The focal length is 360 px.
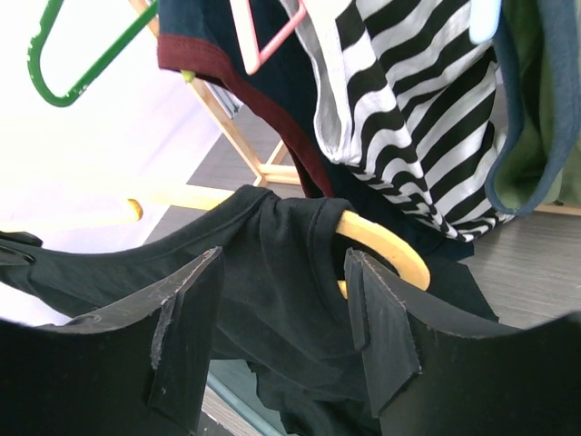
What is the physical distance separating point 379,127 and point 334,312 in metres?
0.161

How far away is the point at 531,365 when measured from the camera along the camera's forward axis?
0.042m

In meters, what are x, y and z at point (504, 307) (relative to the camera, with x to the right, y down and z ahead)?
(0.258, 0.109, 0.428)

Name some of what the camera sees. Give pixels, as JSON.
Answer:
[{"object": "bare green hanger", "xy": [83, 74]}]

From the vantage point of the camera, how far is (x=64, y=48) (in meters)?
0.719

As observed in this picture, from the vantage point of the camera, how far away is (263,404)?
1.401 feet

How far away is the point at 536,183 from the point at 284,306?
0.875ft

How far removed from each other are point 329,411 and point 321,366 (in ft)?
0.518

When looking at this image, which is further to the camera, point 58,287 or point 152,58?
point 152,58

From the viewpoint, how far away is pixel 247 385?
45.9cm

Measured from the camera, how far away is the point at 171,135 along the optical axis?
36.94 inches

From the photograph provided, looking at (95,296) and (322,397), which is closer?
(95,296)

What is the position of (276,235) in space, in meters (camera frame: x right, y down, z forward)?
(-0.007, 0.008, 0.155)

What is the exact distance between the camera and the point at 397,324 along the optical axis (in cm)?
8.4

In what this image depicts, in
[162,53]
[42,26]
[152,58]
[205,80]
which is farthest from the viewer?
[152,58]

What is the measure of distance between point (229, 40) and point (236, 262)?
137 mm

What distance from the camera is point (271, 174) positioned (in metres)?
0.746

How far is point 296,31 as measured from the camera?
0.225 metres
